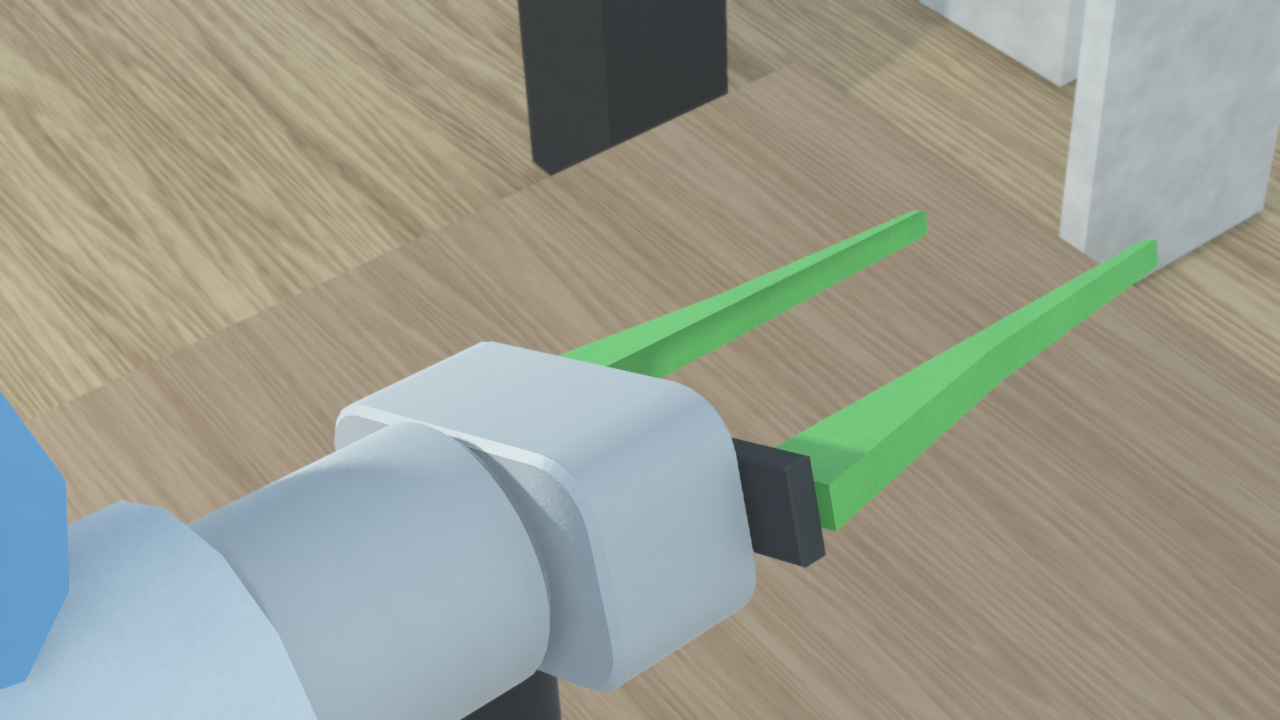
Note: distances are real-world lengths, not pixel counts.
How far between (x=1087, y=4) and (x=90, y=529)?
1622mm

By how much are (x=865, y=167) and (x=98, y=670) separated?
0.65 m

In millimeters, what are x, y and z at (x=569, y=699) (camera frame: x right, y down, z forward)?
(-23, 111, 686)

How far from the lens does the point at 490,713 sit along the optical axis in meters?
0.53

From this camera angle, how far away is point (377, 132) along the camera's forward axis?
2.32 metres

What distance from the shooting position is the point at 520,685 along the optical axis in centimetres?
53.3

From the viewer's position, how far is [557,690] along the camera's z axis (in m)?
0.56

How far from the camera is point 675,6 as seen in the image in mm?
2046

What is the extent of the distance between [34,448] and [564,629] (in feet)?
0.35

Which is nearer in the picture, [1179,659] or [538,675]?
[538,675]

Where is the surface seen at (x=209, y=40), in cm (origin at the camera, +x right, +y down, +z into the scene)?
(-50.8, -37.7, 247.3)

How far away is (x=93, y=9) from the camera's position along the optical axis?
2.54m

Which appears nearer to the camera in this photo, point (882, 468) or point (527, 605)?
point (527, 605)

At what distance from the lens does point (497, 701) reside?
530 millimetres

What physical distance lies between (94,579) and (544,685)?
260 mm

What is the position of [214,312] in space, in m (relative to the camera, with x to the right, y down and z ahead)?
(-0.426, -0.048, 2.097)

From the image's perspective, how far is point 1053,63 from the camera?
7.589 ft

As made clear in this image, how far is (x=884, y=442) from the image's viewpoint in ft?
1.17

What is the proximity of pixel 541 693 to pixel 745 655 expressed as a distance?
0.541ft

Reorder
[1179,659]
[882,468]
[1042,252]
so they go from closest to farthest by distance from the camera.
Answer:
[882,468], [1179,659], [1042,252]

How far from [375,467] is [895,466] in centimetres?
9.0

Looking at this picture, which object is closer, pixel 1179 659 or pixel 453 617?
pixel 453 617

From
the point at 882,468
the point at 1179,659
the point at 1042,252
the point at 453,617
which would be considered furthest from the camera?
the point at 1042,252
